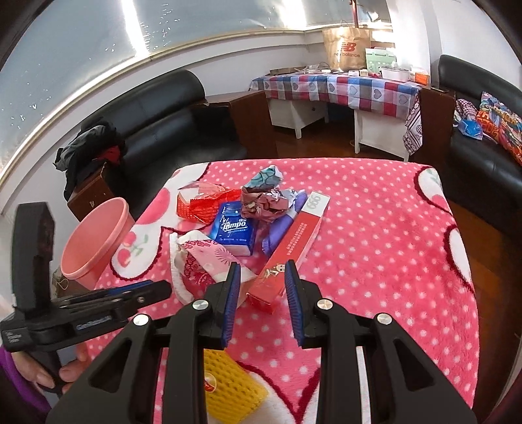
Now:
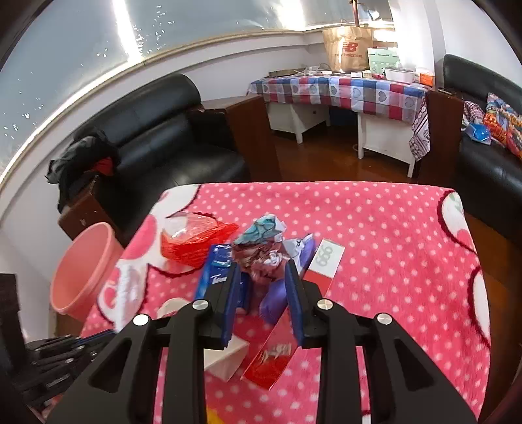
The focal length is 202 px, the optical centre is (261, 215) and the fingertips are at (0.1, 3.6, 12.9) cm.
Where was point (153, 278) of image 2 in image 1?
[166, 237]
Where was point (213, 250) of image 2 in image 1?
[223, 208]
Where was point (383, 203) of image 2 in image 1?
[365, 173]
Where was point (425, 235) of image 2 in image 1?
[402, 198]
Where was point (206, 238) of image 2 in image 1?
[217, 197]
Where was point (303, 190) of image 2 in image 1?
[298, 164]
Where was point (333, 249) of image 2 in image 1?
[321, 198]
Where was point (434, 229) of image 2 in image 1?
[411, 193]
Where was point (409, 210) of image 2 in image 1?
[388, 179]
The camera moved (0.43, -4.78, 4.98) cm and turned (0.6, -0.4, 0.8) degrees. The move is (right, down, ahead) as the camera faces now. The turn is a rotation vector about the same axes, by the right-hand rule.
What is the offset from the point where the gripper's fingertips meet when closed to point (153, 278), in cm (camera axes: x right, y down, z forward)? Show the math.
Match in image 1: (166, 237)
Lens distortion: too large to triangulate
Depth by eye: about 23.6 cm
Right of the camera: about -14.8 cm
Down from the camera: about 8.7 cm
From the fingertips = (right, down, depth) - fingertips = (-14.8, 8.7, 23.6) - (0.1, 3.6, 12.9) = (-14.9, 5.1, 10.7) cm
Between the fingers? no
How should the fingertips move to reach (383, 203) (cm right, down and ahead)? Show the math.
Match in image 1: (365, 173)
Lens distortion: too large to triangulate
Depth by eye: about 22.1 cm
Right of the camera: about 15.3 cm
Down from the camera: about -1.5 cm
From the fingertips = (right, down, depth) - fingertips = (15.3, -1.5, 22.1) - (0.1, 3.6, 12.9) = (15.2, -5.1, 9.2) cm
Between the fingers? no
